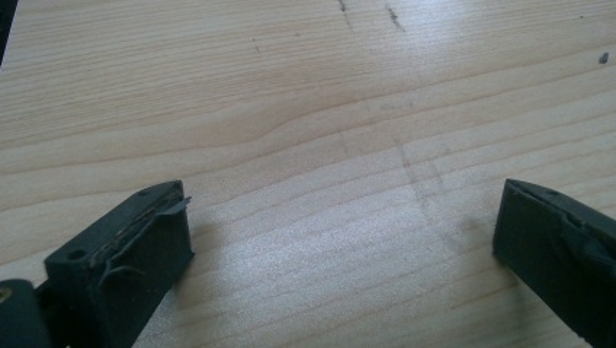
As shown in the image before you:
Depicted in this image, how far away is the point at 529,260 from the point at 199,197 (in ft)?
0.32

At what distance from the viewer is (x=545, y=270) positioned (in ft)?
0.23

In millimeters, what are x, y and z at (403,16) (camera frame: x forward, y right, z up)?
(144, 44, 73)

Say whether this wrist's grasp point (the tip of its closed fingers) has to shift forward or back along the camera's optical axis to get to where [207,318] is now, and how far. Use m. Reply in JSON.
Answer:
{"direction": "back", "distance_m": 0.021}

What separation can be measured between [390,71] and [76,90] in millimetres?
128

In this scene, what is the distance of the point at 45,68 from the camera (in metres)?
0.13

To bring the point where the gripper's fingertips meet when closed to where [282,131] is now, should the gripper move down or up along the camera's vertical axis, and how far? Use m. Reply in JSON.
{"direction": "up", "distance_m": 0.024}

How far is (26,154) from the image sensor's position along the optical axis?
0.372 feet

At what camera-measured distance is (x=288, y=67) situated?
132 millimetres

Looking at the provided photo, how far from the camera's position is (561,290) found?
6.7 cm

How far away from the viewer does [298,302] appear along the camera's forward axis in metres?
0.09

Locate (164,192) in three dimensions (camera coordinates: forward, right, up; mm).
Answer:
(78, -36, -4)

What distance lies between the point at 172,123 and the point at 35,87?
0.201ft

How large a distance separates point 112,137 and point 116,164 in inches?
0.49

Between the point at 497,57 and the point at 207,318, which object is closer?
the point at 207,318

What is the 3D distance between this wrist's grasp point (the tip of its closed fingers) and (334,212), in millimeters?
10

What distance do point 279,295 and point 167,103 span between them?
84 millimetres

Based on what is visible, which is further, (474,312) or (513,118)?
(513,118)

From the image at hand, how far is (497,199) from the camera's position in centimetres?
10.8

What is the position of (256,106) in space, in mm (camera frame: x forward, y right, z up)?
(123, -20, 27)

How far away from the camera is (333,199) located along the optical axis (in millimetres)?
108

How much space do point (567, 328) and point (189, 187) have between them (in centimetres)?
11.8

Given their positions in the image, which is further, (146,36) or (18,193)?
(146,36)

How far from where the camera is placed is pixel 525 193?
0.08m

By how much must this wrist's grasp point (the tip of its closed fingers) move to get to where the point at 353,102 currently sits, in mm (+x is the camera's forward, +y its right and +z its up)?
(11, 8, 36)
